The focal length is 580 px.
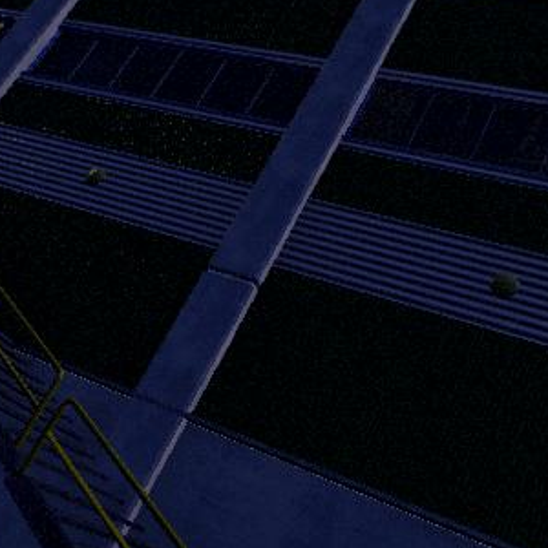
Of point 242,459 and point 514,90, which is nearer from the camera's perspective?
point 242,459

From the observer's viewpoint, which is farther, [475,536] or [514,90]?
[514,90]

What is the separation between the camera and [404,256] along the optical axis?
961cm

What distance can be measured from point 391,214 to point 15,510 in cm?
767

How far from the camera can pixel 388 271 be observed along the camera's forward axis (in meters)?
9.53

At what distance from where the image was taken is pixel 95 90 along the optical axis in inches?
543

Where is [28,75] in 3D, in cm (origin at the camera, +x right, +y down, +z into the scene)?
(-554, -431, 1463)

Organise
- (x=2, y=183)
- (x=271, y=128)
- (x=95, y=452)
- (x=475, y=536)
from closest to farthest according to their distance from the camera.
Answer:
(x=475, y=536) < (x=95, y=452) < (x=271, y=128) < (x=2, y=183)

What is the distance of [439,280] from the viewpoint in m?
9.23

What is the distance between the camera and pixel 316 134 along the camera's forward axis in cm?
1127

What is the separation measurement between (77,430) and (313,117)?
22.9 ft

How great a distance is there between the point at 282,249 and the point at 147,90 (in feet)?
18.2

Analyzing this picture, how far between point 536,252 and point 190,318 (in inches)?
217

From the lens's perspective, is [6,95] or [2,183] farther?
[6,95]

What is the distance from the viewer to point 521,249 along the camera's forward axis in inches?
363

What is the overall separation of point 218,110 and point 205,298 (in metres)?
4.52

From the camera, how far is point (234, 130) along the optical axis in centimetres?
1212

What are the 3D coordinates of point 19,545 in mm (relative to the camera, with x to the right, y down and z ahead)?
(-3805, 4038, 8225)

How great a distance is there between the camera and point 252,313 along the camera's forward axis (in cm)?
964

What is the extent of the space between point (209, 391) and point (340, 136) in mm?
5367

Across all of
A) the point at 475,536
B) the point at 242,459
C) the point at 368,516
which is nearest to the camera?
the point at 475,536

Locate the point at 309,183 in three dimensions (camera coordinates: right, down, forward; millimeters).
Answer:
(640, -1482, 10689)

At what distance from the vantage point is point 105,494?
24.8 feet
